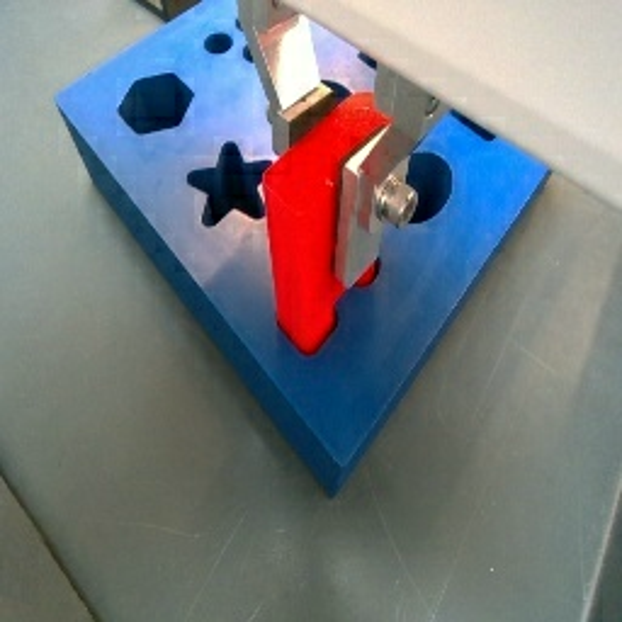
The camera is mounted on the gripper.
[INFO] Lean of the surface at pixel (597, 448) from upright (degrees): 90
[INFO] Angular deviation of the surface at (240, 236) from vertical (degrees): 90
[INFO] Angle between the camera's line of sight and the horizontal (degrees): 59
